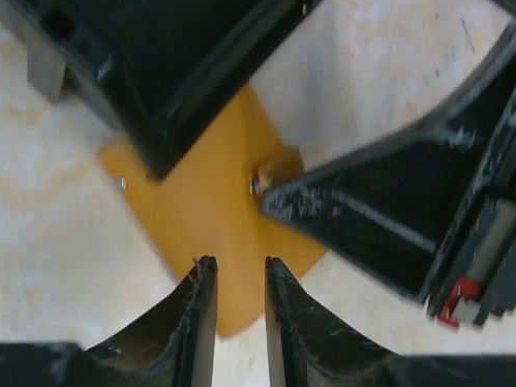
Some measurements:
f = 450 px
Estimate the straight-line distance from the gripper tips to the card holder seen at 207,216. (Unit: cm) Answer: 6.2
Determine whether the black box seen at 177,45 is positioned to the right of the gripper in the frame. Answer: No.
Report the depth value at the black box seen at 177,45. (Unit: cm) Answer: 20.7
